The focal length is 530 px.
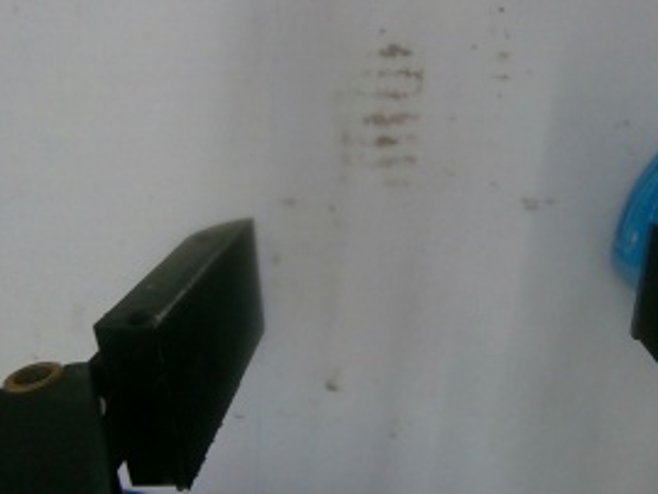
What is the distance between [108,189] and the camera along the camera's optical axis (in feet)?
1.024

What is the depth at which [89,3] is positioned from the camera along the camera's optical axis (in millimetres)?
301

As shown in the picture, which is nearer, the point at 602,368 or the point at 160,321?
the point at 160,321

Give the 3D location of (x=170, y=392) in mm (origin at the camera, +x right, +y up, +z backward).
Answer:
(-21, -19, -74)

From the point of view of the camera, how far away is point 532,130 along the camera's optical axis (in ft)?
0.829

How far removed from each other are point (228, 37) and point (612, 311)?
0.244 meters

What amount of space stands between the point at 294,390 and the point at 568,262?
162 millimetres

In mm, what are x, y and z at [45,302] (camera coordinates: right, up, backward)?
(-163, -32, -331)

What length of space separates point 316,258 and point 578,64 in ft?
0.540

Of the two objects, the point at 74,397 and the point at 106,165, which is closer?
the point at 74,397

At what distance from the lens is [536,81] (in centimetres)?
24.9

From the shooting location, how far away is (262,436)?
0.308m

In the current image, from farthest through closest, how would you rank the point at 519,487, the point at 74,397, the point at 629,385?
the point at 519,487
the point at 629,385
the point at 74,397

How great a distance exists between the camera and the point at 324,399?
29.7 centimetres

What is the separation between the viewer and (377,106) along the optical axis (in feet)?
0.886

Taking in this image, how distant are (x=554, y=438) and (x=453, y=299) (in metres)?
0.091

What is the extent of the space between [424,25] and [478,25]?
0.088 feet

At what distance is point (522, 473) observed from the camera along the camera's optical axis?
27.5cm

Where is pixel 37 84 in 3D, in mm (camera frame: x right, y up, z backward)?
(-160, 91, -315)

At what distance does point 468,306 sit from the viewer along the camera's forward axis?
0.890 ft

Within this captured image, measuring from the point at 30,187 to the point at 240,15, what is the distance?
6.13 inches

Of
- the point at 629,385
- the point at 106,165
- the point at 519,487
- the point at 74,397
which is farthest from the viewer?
the point at 106,165
